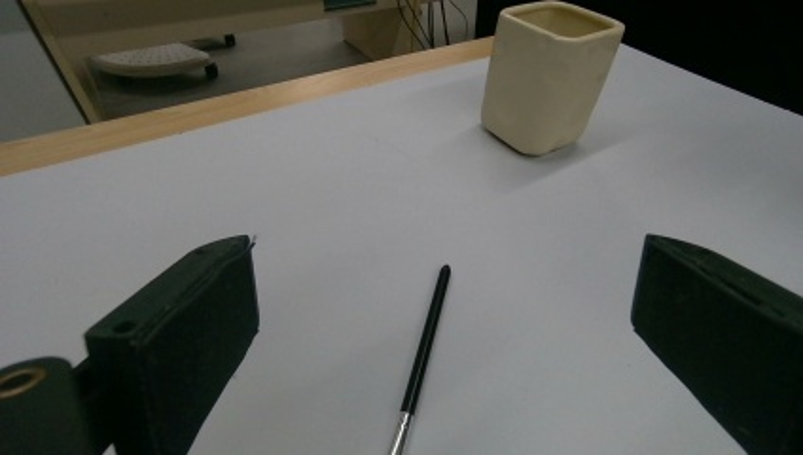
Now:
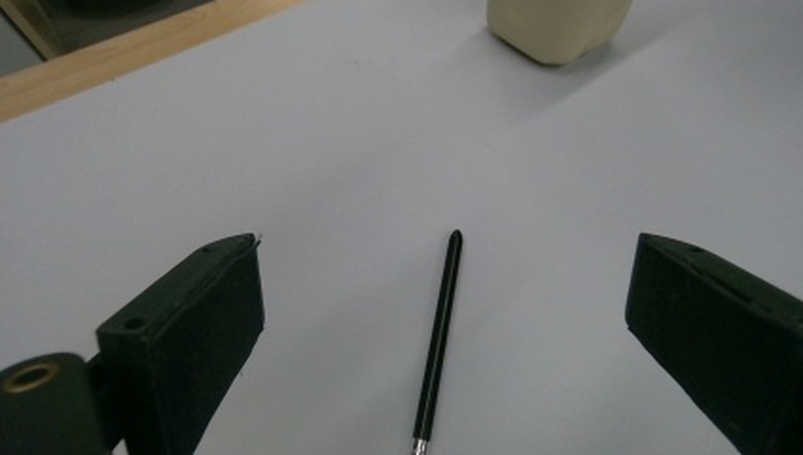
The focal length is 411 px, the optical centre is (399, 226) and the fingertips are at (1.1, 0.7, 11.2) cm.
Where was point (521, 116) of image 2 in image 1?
[504, 189]
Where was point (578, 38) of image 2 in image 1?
[549, 134]
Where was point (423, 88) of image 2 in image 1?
[426, 162]
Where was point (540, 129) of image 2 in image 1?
[518, 200]
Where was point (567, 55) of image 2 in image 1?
[541, 148]
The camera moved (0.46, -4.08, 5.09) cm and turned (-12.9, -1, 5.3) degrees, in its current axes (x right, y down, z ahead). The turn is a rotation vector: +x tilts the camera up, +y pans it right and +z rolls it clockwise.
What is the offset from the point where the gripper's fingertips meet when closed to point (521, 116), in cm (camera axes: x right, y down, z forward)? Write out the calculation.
Match in image 1: (504, 189)
Lens distortion: small
Without the rotation = (504, 189) rotated by (12.9, 1, -5.3) degrees = (509, 81)
Disparity in y = 81 - 116 = -35 px
Pixels from centre = 81 - 226 = -145 px
Depth = (focal length * move down - pixels from centre * move ahead) / disparity = (411 * (-4.08) - (-145) * 5.09) / (-35) = (-1676.88 - (-738.05)) / (-35) = -938.83 / (-35) = 26.8 cm
Right of the camera = (x - centre x) * depth / focal length = (521 - 399) * 26.8 / 411 = 8.0 cm
Down from the camera = (y - centre y) * depth / focal length = (116 - 226) * 26.8 / 411 = -7.2 cm
Offset = (right, down, depth) - fingertips = (8.0, -7.2, 26.8) - (1.1, 0.7, 11.2) = (6.9, -7.9, 15.6) cm
Between the fingers? no
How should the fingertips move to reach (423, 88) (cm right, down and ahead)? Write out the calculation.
Match in image 1: (426, 162)
Lens distortion: small
Without the rotation = (426, 162) rotated by (12.9, 1, -5.3) degrees = (424, 59)
Disparity in y = 59 - 88 = -29 px
Pixels from centre = 59 - 226 = -167 px
Depth = (focal length * move down - pixels from centre * move ahead) / disparity = (411 * (-4.08) - (-167) * 5.09) / (-29) = (-1676.88 - (-850.03)) / (-29) = -826.85 / (-29) = 28.5 cm
Right of the camera = (x - centre x) * depth / focal length = (423 - 399) * 28.5 / 411 = 1.7 cm
Down from the camera = (y - centre y) * depth / focal length = (88 - 226) * 28.5 / 411 = -9.6 cm
Offset = (right, down, depth) - fingertips = (1.7, -9.6, 28.5) - (1.1, 0.7, 11.2) = (0.6, -10.3, 17.3) cm
Between the fingers? no
